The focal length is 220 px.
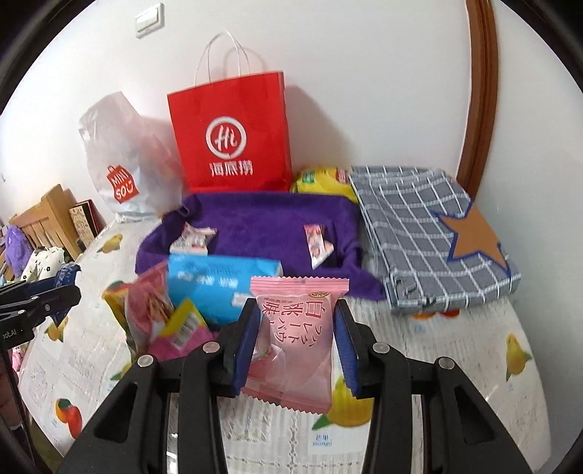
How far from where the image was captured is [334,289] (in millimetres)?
114

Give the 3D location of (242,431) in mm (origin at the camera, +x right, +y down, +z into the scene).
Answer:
(-50, 170, 153)

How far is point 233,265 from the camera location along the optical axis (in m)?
0.246

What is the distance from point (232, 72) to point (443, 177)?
50.9cm

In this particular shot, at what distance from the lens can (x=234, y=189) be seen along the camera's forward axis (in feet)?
1.460

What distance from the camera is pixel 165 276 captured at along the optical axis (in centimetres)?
19.6

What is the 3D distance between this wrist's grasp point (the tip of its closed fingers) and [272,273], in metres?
0.113

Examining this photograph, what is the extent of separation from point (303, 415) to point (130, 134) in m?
0.547

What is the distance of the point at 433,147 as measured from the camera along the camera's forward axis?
1.462 feet

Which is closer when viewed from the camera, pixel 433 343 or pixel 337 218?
pixel 433 343

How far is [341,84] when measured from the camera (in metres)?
0.380

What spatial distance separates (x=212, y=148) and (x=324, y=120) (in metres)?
0.249

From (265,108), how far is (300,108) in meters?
0.132

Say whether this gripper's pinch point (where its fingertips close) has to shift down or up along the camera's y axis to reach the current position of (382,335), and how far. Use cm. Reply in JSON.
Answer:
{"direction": "down", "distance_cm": 6.4}

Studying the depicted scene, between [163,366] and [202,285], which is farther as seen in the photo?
[202,285]

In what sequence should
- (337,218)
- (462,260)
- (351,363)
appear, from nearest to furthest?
1. (351,363)
2. (462,260)
3. (337,218)

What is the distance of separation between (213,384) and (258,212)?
15.62 inches

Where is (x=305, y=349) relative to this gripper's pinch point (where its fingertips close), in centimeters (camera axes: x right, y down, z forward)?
(0.4, 1.3, -2.7)

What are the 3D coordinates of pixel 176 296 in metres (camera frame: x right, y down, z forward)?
(-0.128, 0.052, 0.215)

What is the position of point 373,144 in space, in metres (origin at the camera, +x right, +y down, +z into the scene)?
(0.182, -0.242, 0.466)

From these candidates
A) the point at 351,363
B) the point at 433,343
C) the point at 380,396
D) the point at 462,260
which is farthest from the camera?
the point at 462,260

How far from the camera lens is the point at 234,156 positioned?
1.307 ft

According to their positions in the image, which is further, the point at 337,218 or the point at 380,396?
the point at 337,218

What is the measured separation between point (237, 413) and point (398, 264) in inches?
9.75

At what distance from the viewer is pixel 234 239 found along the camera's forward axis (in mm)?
376

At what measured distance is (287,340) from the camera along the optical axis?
0.104 meters

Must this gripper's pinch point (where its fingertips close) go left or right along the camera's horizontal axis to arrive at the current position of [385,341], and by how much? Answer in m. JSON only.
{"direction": "right", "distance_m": 0.101}
